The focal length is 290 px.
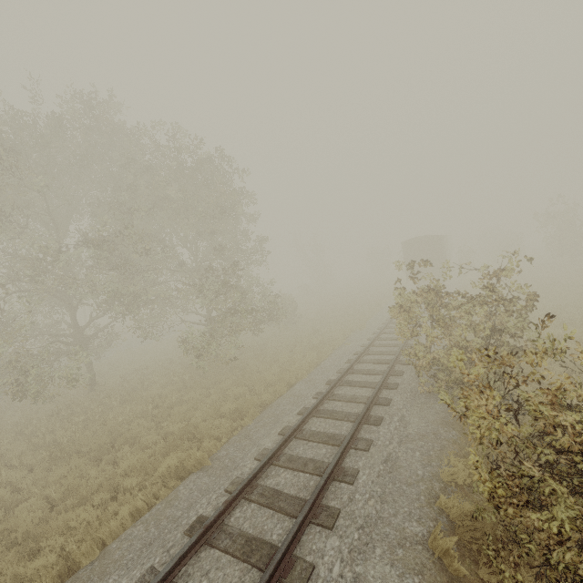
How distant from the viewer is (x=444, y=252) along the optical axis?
29000 mm

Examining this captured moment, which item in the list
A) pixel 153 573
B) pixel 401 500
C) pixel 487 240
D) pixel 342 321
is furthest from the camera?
pixel 487 240

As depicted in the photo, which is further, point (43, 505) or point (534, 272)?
point (534, 272)

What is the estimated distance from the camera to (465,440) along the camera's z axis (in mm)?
7137

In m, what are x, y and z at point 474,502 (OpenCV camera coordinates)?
(3.46, 4.00, 5.53)

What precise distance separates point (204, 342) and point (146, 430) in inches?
165

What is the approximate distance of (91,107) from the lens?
43.4 feet

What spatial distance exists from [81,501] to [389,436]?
26.5 ft

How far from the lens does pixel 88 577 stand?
4.98 metres

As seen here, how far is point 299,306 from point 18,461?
84.8ft

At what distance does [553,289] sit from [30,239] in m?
29.2

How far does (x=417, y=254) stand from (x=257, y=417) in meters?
23.8

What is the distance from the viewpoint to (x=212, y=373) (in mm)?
14891

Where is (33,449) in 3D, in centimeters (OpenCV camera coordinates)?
(-926, 567, 1045)

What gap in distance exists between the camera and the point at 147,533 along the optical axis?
567 cm

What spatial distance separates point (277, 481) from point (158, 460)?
4106 millimetres

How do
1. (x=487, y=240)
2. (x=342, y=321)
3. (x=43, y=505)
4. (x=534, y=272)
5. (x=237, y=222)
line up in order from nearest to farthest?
1. (x=43, y=505)
2. (x=237, y=222)
3. (x=342, y=321)
4. (x=534, y=272)
5. (x=487, y=240)

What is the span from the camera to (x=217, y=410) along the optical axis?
11.4 meters

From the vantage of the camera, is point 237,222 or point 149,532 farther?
point 237,222

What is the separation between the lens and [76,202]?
15508 millimetres

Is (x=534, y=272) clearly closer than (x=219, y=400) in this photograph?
No
